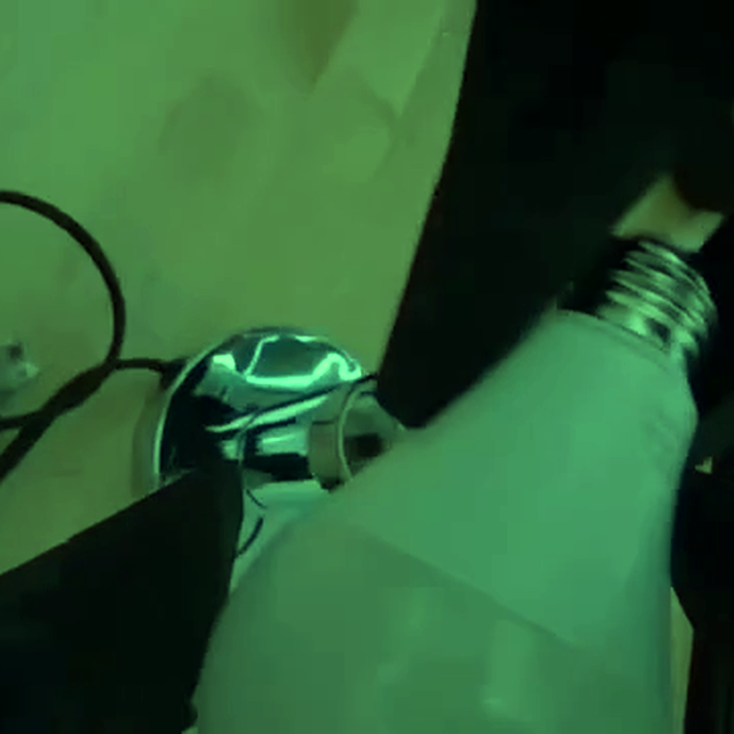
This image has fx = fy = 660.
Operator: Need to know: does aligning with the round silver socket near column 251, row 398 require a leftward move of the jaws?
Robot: Yes
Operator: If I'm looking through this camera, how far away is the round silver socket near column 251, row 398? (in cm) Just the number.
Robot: 24.8
